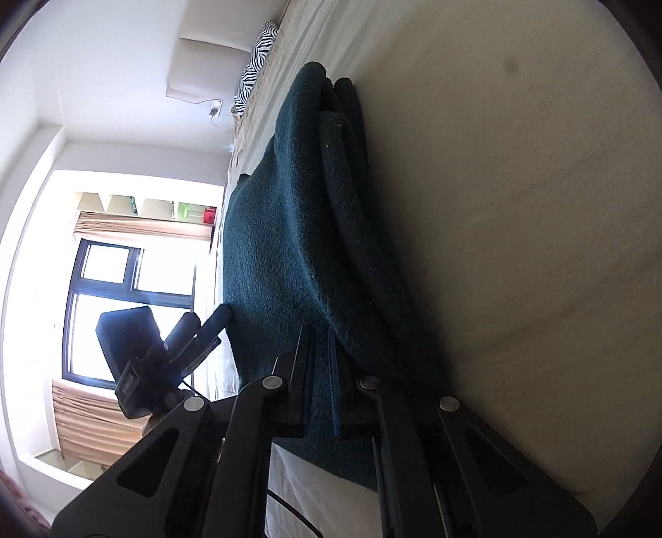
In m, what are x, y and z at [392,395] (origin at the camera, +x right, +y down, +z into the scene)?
(0.021, 0.042, 0.073)

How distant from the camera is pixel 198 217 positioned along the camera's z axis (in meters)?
2.555

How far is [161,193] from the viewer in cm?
201.9

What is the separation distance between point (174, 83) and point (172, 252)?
185.7 cm

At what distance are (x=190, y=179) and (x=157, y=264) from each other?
112.7cm

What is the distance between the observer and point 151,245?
93.28 inches

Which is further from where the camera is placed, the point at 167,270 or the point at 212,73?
the point at 167,270

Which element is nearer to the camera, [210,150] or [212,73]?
[212,73]

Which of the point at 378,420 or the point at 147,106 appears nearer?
the point at 378,420

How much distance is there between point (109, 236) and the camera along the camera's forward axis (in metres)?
2.066

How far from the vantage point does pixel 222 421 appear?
0.214 ft

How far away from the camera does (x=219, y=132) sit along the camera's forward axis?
193.0 cm

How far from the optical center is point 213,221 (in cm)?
261.3

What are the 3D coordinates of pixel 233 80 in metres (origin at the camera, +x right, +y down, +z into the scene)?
(-0.647, -1.297, 1.347)

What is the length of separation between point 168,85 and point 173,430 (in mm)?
2235

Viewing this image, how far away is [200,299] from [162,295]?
465 millimetres

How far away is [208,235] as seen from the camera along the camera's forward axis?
2625 millimetres

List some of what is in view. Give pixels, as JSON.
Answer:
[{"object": "bright window", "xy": [132, 289]}, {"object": "sheet", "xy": [516, 206]}]
